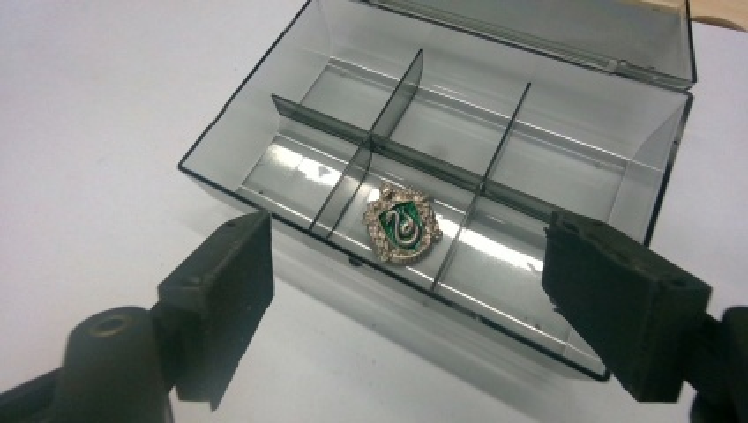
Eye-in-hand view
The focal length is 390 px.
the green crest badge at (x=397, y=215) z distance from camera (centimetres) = 19
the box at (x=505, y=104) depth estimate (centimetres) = 21
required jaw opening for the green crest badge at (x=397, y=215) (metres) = 0.03
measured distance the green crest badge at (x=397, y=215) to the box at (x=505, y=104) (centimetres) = 9
